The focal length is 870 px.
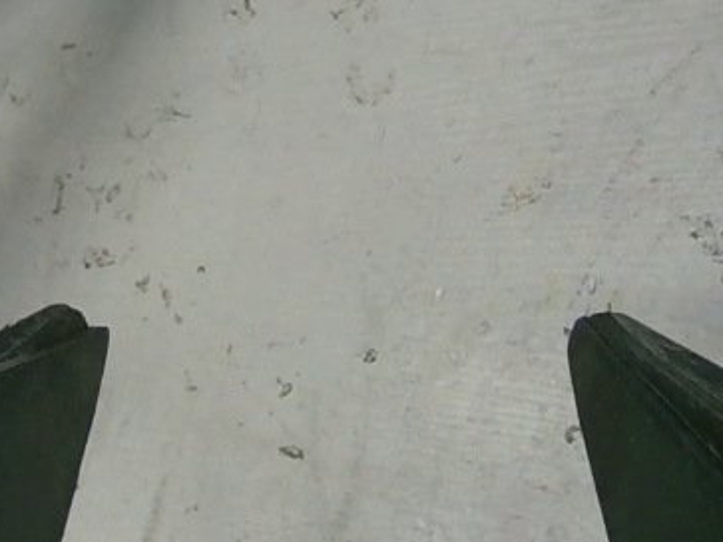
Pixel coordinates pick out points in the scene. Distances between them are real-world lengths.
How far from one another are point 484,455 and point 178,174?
19.3 centimetres

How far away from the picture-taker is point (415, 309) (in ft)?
0.999

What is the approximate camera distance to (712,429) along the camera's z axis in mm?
96

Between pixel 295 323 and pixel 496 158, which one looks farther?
pixel 295 323

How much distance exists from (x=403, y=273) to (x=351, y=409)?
5.1 cm

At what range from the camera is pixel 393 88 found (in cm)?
34.0

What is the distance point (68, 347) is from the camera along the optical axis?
0.439 ft

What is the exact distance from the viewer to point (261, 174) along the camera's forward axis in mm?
362

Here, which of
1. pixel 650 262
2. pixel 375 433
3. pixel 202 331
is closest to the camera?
pixel 650 262

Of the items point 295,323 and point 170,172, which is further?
point 170,172

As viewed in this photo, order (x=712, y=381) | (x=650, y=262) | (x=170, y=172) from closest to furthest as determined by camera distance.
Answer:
(x=712, y=381) → (x=650, y=262) → (x=170, y=172)

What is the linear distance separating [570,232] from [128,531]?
0.204 m

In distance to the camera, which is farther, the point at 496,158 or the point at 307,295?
the point at 307,295

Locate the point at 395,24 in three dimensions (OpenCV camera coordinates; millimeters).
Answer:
(14, -101, 349)

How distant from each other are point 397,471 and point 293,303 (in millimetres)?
78

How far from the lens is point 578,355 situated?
0.492ft

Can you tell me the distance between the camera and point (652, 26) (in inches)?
11.40

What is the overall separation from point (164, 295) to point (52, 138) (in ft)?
0.440

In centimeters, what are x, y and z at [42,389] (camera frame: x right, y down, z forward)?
(-4.5, 1.7, 12.3)

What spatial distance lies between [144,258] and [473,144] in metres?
0.159

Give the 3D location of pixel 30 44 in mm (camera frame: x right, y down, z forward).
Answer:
(-190, -130, 486)

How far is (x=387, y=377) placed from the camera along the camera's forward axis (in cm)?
30.2

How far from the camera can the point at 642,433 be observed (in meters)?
0.118
